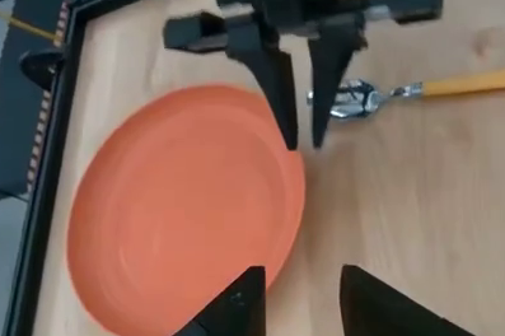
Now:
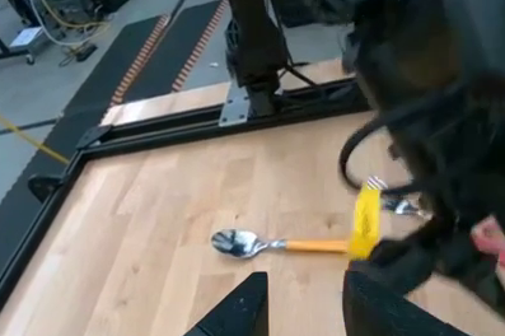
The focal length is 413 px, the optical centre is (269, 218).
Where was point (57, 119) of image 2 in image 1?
out of view
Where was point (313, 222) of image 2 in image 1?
[454, 49]
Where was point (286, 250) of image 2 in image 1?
[423, 97]
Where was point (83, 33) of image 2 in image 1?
out of view
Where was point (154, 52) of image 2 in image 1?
out of view
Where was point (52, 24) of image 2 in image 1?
out of view
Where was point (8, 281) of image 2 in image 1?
[42, 197]
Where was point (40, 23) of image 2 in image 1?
out of view
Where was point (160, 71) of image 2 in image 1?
out of view
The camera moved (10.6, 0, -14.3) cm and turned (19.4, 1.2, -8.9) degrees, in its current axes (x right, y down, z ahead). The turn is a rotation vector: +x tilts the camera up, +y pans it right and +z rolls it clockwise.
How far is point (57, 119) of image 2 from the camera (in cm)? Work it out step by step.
Match in image 1: out of view, so can't triangulate
Depth by eye ≈ 294.1 cm
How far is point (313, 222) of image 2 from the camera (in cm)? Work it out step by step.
Match in image 1: (454, 49)
Lens distortion: small
Corrected for the turn = (454, 49) rotated by (-19.4, -1.2, 8.9) degrees = (444, 225)
Disparity in x = 444 - 313 = 131 px
Pixels from centre = 444 - 269 = 175 px
Depth = (focal length * move right - pixels from centre * move ahead) / disparity = (413 * 10.6 - 175 * (-14.3)) / 131 = (4377.8 - (-2502.5)) / 131 = 6880.3 / 131 = 52.5 cm
